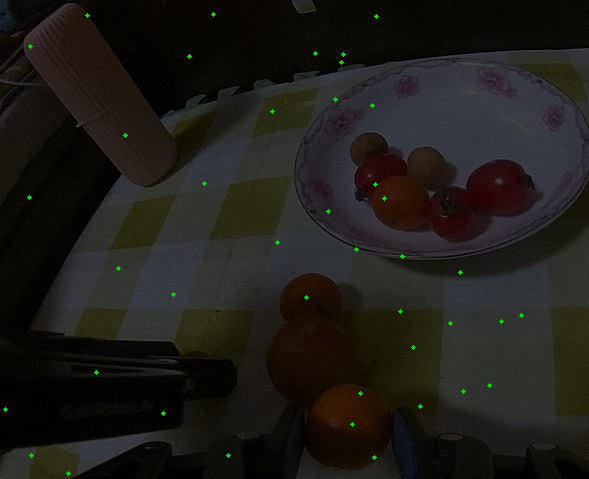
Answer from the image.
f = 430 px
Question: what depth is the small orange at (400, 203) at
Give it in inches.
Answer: 8.7 inches

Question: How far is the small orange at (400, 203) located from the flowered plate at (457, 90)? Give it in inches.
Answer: 5.1 inches

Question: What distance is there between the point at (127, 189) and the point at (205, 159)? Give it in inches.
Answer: 3.6 inches

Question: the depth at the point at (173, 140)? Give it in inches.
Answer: 15.6 inches

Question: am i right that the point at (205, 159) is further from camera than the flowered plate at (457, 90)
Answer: Yes

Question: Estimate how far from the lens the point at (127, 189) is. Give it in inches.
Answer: 16.1 inches

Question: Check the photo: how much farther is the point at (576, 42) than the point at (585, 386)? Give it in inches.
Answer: 5.0 inches

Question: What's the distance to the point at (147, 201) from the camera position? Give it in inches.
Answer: 14.9 inches

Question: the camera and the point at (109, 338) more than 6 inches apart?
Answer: Yes

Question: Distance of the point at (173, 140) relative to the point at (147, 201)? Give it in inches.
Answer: 2.5 inches

